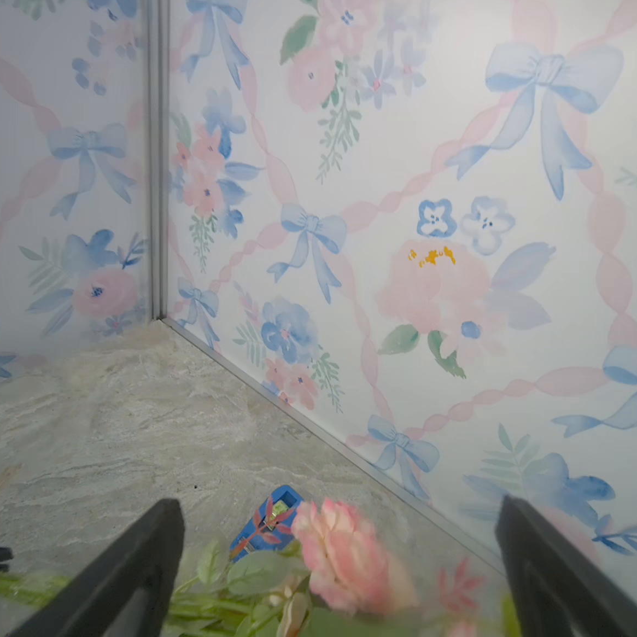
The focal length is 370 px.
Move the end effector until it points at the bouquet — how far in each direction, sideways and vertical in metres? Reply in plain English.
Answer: I'd say 0.01 metres left and 0.11 metres down.
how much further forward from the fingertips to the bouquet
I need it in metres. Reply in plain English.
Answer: 0.04 metres or so.
